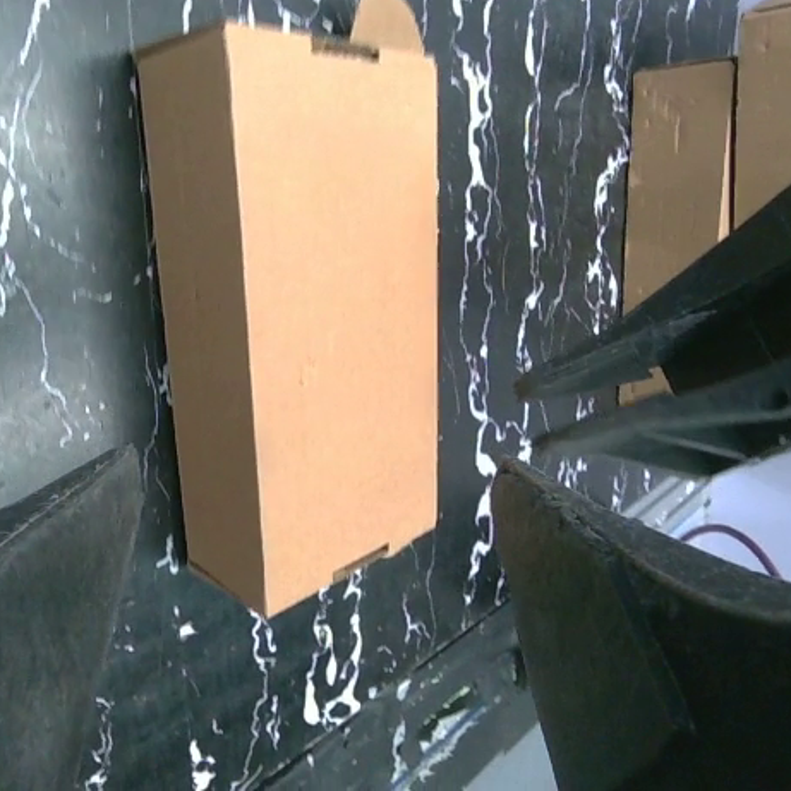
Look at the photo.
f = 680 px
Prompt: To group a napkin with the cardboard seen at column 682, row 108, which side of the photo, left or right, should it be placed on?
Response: right

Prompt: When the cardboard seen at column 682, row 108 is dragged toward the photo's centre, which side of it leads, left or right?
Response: left

